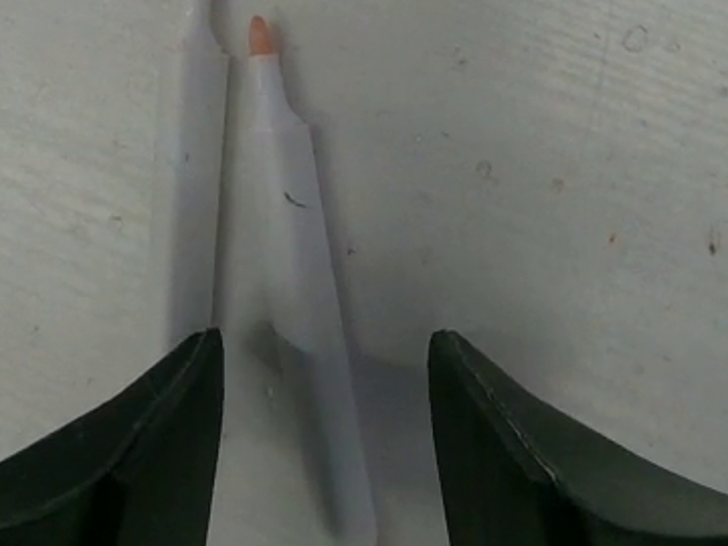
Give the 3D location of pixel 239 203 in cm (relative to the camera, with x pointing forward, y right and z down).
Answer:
(15.2, -2.4, -1.4)

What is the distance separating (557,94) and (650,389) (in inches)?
2.34

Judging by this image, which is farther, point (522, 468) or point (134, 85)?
point (134, 85)

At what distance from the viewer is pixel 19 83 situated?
15.0 centimetres

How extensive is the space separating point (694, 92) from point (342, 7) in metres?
0.064

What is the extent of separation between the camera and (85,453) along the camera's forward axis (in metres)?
0.088

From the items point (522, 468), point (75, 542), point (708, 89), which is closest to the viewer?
point (75, 542)

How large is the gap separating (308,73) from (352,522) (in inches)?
3.61

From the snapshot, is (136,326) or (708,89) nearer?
(708,89)

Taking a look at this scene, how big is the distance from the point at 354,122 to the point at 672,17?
0.191 ft

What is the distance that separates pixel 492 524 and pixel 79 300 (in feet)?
0.328

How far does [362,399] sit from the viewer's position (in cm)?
16.2

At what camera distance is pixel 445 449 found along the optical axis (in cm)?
13.8

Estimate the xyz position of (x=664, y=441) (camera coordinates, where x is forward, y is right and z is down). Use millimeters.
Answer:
(158, 58, 32)

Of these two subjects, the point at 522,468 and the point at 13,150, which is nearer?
the point at 522,468

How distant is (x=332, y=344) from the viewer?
15.6 cm

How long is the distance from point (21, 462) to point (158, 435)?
0.016 metres

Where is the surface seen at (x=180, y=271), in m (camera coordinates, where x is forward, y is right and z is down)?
(0.156, -0.036, 0.000)

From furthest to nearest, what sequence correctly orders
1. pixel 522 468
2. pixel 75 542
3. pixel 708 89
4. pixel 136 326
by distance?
pixel 136 326
pixel 708 89
pixel 522 468
pixel 75 542

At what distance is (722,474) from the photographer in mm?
159

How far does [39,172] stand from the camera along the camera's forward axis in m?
0.155

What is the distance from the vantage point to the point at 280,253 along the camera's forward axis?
15.1 centimetres

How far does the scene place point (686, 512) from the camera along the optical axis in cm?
7.4
